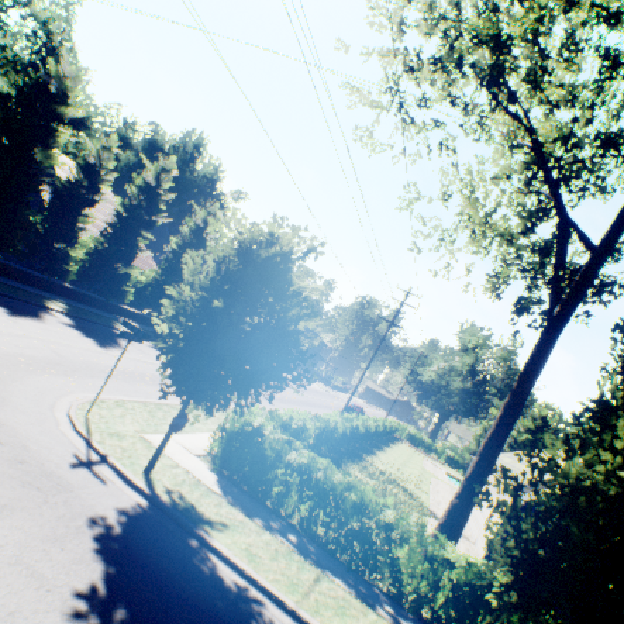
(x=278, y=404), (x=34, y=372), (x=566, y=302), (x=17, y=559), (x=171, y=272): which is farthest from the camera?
(x=171, y=272)

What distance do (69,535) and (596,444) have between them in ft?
28.0

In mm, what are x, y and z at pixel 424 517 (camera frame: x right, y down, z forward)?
(5363, 9859, 21286)

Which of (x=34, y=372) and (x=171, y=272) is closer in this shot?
(x=34, y=372)

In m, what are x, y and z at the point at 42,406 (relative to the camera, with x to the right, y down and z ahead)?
(-6.24, 2.20, 10.27)

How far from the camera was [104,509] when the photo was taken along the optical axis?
7710mm

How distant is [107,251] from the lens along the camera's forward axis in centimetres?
2822

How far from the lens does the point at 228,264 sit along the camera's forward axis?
952 cm

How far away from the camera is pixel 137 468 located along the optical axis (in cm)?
964

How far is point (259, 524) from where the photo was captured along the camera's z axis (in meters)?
10.3

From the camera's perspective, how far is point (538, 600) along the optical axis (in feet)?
23.2

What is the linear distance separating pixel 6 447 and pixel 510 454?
3379 centimetres

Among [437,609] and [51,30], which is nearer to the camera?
[437,609]

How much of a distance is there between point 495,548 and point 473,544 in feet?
50.5

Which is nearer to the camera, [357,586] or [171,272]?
[357,586]

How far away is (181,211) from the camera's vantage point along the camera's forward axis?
78.1 m

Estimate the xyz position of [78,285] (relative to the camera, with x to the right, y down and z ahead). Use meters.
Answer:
(-16.14, -1.79, 30.89)

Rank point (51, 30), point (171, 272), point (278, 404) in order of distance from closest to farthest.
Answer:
point (51, 30) → point (278, 404) → point (171, 272)

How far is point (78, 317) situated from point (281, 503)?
16228 mm

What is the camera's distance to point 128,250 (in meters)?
28.0

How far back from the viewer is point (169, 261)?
34.6 meters

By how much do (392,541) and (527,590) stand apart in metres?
3.50

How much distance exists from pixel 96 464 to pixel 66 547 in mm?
2933
